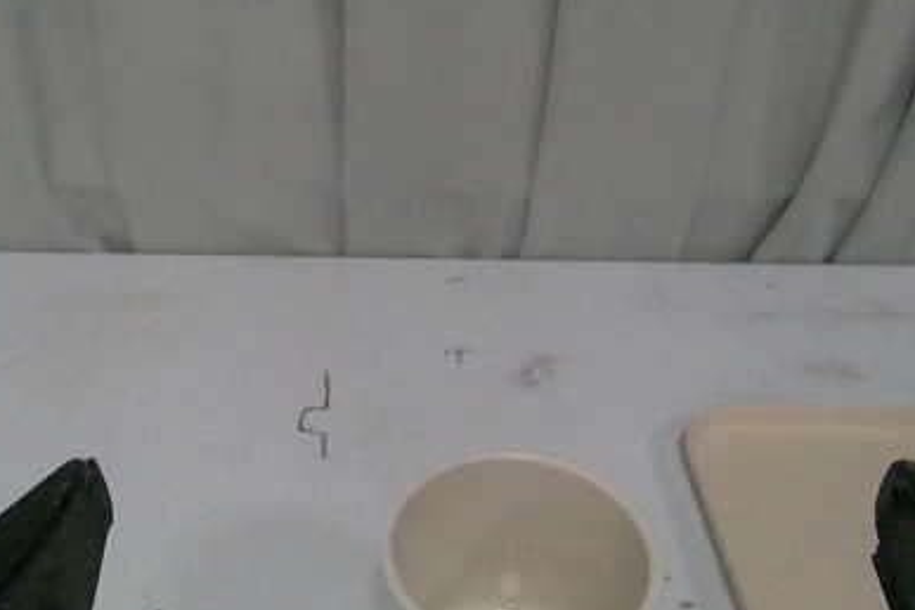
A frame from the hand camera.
| fingertips to the mug | 12.0 inches. |
